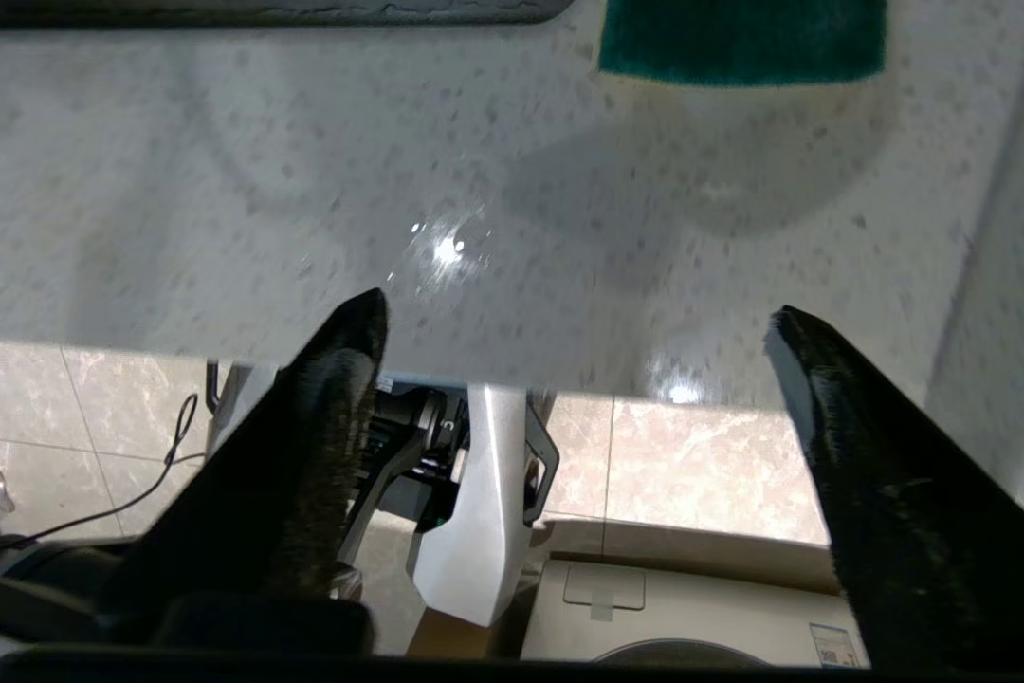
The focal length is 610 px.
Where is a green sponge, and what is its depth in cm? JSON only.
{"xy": [677, 41], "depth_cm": 13.5}
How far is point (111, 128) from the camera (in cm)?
17.9
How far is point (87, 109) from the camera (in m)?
0.179
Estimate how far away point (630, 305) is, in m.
0.169
